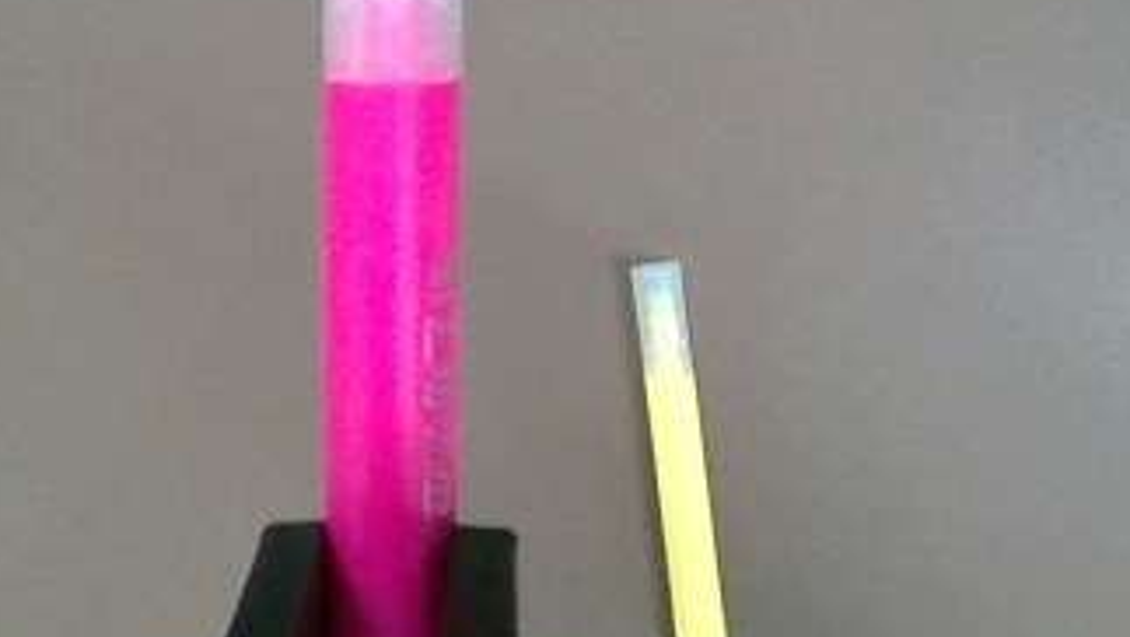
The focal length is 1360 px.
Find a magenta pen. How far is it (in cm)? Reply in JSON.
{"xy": [393, 253], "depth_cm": 13.7}
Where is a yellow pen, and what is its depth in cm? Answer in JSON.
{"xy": [680, 463], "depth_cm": 42.7}
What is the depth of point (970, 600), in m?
0.441
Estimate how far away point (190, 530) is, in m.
0.436
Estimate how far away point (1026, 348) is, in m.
0.433
